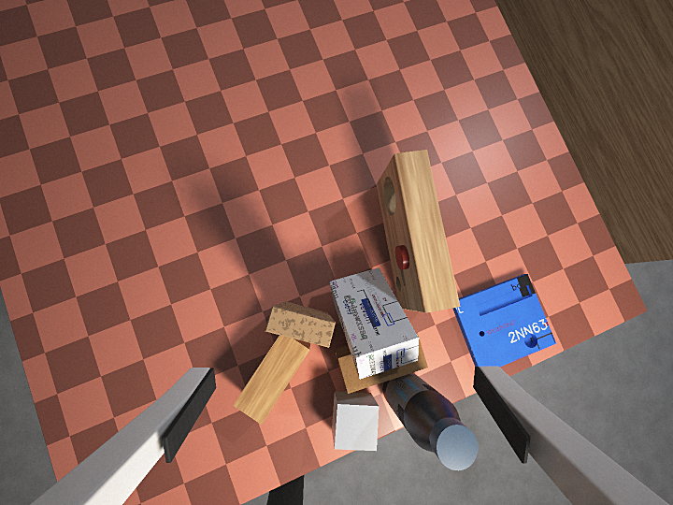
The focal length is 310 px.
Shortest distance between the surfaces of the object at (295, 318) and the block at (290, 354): 8 millimetres
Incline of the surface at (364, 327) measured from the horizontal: 45 deg
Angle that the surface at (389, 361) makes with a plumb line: 45 deg
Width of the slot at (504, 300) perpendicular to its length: 14 millimetres
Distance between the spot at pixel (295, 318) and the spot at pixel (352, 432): 151 millimetres
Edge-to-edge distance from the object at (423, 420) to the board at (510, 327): 67 millimetres
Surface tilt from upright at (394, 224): 0 deg
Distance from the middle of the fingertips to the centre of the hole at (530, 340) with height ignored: 242 millimetres
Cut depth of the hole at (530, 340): 8 millimetres
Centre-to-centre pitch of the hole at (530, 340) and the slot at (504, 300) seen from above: 54 millimetres
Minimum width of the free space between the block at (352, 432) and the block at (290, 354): 51 millimetres
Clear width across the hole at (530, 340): 17 millimetres
